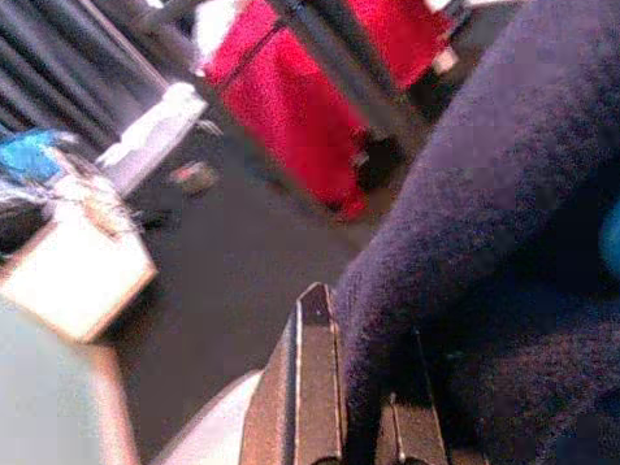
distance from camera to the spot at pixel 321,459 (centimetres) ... 6.2
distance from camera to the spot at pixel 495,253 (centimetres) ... 6.0
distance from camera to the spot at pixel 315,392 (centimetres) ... 6.8
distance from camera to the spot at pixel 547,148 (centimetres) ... 5.9
